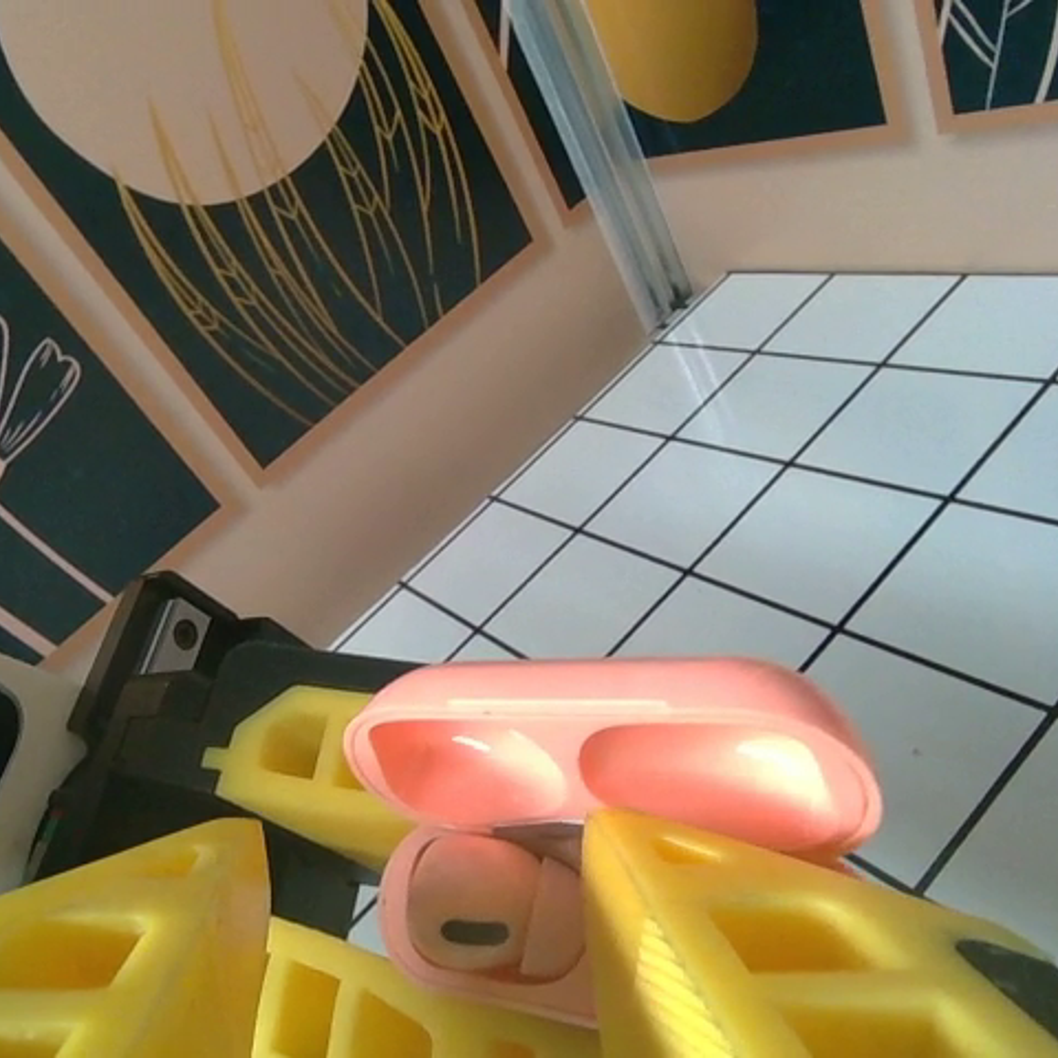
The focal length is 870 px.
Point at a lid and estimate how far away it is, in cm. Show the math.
Location: (735, 748)
Endpoints: (350, 725), (868, 763)
Size in pixels = √((868 − 350)² + (763 − 725)²) = 519 px
Actual size ≈ 5.6 cm
Depth = focal length × actual size / size in pixels = 870 × 5.6 / 519 = 9.4 cm
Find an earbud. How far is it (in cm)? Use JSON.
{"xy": [494, 904], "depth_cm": 10.6}
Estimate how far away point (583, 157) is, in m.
0.74
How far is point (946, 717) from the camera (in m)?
0.38
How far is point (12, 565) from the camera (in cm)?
60.4
